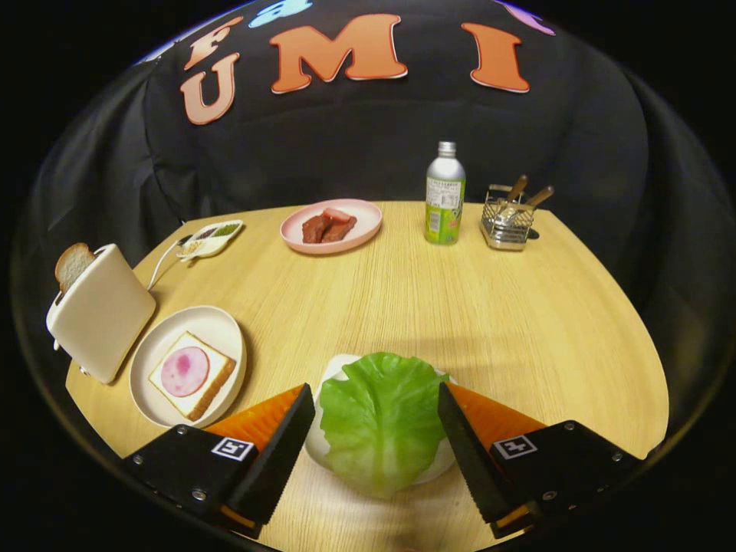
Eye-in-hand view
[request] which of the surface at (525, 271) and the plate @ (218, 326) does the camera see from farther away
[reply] the surface at (525, 271)
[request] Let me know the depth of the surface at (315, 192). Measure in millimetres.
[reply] 713 millimetres or so.
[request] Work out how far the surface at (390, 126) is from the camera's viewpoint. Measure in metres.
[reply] Estimated at 0.529 metres.
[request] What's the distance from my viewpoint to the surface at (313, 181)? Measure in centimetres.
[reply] That's 68.8 centimetres.
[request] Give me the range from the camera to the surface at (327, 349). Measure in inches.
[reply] I'd estimate 10.6 inches.
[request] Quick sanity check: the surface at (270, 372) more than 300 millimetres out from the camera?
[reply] no
